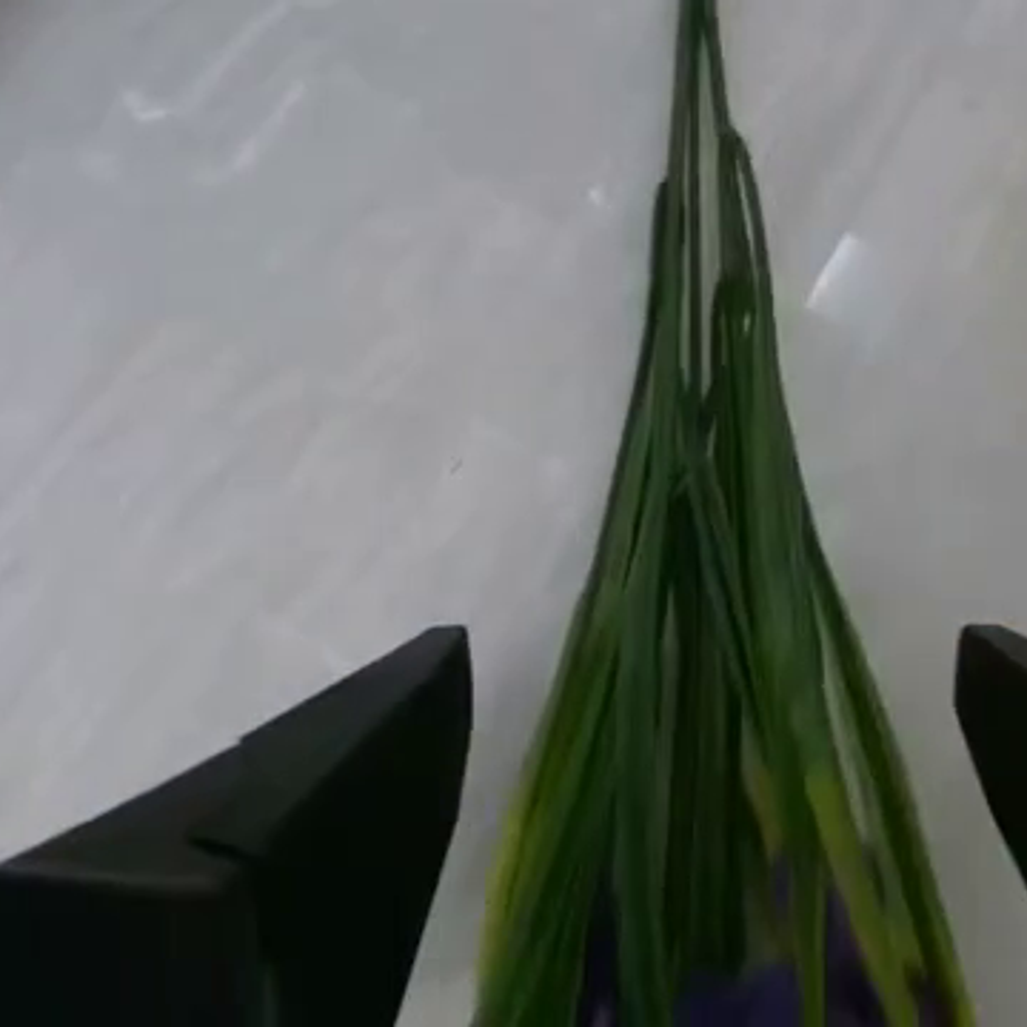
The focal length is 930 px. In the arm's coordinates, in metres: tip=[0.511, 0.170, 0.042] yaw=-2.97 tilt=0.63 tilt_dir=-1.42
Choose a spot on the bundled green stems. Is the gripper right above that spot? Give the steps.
Bundled green stems: at (694, 657)
Going straight down, the gripper lands at: (698, 702)
Gap right in the picture ≈ 0.000 m
Gap up in the picture ≈ 0.006 m
Picture right, in the arm's axes = (cos(yaw), sin(yaw)) = (cos(-2.97), sin(-2.97)) = (-0.985, -0.171)
Picture up, in the arm's axes = (-sin(yaw), cos(yaw)) = (0.171, -0.985)
Move = gap right · picture right + gap up · picture up = 0.000 · (-0.985, -0.171) + 0.006 · (0.171, -0.985) = (0.001, -0.006) m
Goal = tip + move = (0.511, 0.170) + (0.001, -0.006) = (0.512, 0.164) m
Length of the move = √(0.001² + (-0.006)²) = 0.006 m
Lined up (within 0.02 m)? 0.006 < 0.02, so yes
